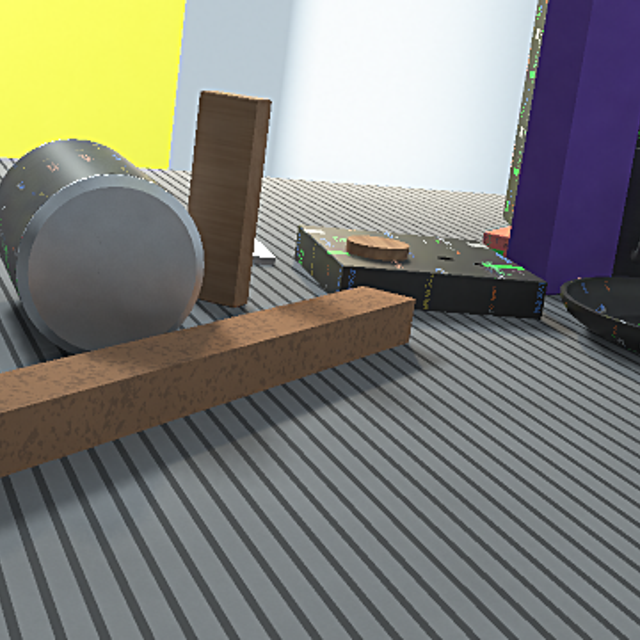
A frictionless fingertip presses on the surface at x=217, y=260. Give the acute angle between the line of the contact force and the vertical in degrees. 90 deg
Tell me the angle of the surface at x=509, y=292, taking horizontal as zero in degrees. 90 deg
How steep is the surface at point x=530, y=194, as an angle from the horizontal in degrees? 90 deg
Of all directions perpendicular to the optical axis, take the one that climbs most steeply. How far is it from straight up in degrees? 13 deg
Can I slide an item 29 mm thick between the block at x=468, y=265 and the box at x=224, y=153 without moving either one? yes
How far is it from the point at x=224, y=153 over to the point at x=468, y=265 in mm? 160 mm
